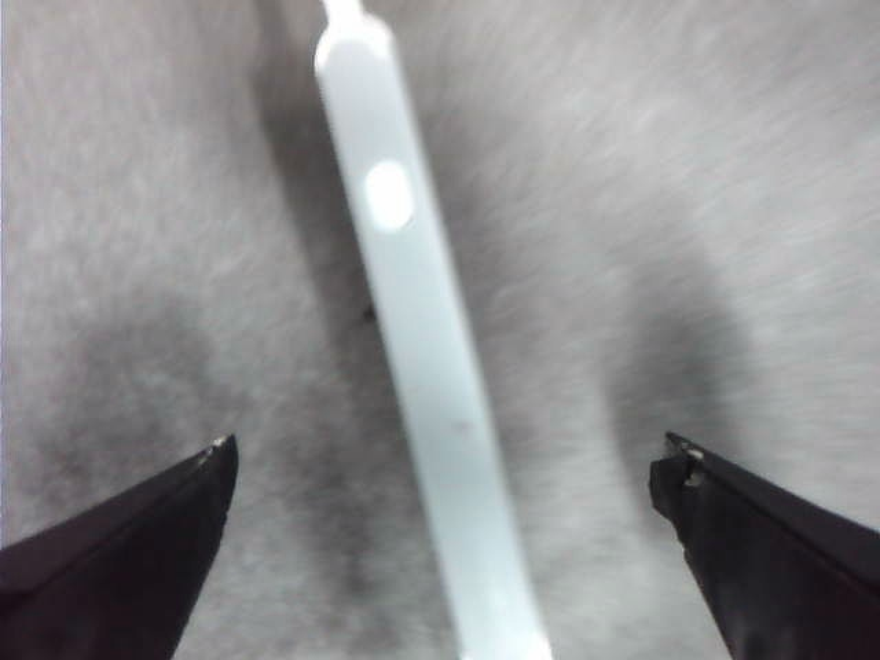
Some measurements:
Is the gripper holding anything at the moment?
No, its jaws are open
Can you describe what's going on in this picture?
A long, narrow, pale strip with a bright white oval near its upper end lies diagonally across a mottled grey surface. Two dark, pointed gripper tips reach in from the lower left and lower right, on either side of it. The image is rather blurry, with soft shadows on the surface.
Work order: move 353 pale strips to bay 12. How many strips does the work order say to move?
353 strips
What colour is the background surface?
Mottled grey
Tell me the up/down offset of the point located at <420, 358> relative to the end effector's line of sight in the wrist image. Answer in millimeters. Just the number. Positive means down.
-9
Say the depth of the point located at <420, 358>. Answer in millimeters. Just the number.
160
